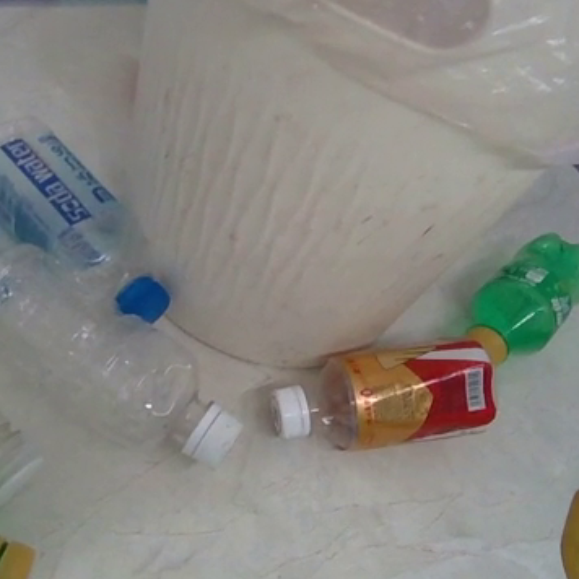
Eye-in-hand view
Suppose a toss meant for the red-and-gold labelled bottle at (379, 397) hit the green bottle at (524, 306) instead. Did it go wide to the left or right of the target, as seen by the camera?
right
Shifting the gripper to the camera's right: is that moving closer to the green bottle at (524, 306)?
yes
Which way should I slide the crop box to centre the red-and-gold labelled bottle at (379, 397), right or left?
right
